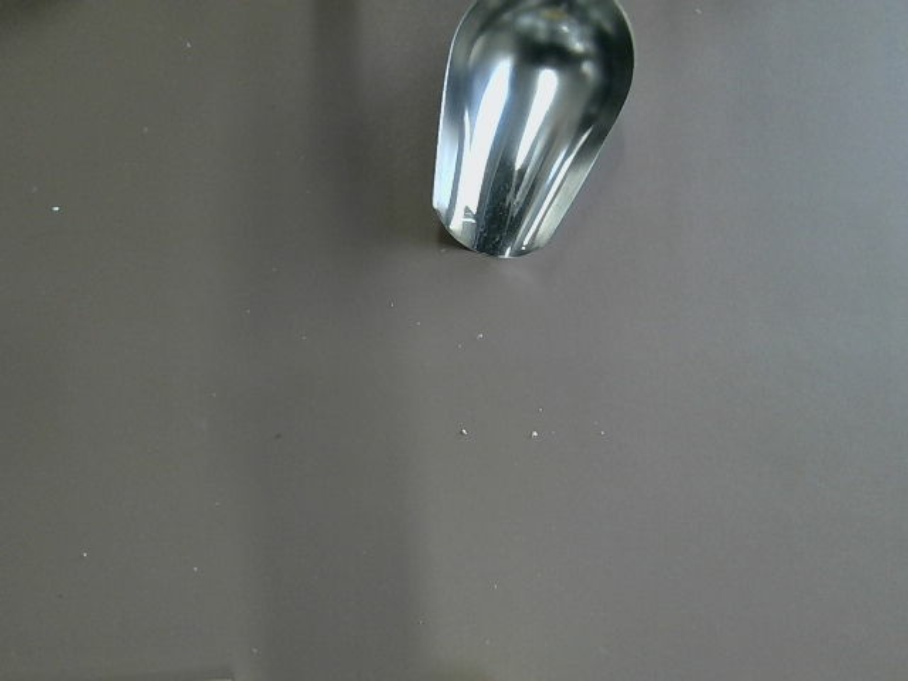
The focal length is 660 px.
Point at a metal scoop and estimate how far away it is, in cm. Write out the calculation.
Pixel: (541, 70)
Opposite edges: (442, 112), (606, 135)
Size in the image = sqrt((606 - 442)**2 + (135 - 112)**2) = 166 px
Actual size ~ 8.6 cm
Distance = focal length * actual size / size in the image = 660 * 8.6 / 166 = 34.2 cm
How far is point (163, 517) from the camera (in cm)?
37.1
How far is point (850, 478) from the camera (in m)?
0.356
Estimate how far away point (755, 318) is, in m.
0.362
